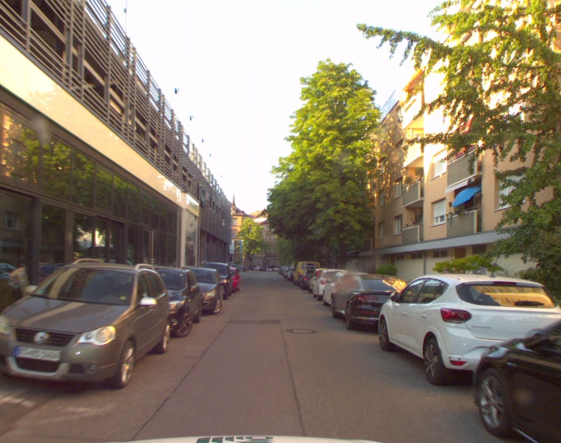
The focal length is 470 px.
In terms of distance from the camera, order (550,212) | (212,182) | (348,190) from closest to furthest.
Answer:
(550,212) < (348,190) < (212,182)

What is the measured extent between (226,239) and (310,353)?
4944cm

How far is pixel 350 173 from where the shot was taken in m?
34.1

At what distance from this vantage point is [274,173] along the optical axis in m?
41.3

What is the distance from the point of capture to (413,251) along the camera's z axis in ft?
97.7

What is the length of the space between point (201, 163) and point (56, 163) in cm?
1192

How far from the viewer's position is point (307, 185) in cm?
3465

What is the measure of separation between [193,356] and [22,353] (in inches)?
134

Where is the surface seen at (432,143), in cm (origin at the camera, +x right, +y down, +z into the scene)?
(491, -250, 1661)

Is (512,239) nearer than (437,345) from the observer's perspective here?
No

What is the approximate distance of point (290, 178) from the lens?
134ft

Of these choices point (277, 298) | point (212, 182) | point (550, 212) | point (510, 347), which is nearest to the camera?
point (510, 347)

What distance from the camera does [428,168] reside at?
30.5 meters

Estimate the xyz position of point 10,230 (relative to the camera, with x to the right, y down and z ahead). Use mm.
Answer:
(-21747, 664, 35689)

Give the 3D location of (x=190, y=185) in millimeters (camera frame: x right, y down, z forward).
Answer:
(-6581, -2457, 33407)

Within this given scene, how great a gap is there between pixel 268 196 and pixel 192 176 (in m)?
9.93

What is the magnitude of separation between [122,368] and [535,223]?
456 inches

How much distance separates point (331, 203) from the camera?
3314 cm

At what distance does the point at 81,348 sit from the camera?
16.5ft

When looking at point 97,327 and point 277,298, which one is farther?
point 277,298

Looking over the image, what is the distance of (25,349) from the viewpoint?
489 cm

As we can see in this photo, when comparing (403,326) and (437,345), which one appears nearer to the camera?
(437,345)

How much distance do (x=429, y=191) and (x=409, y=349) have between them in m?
23.8
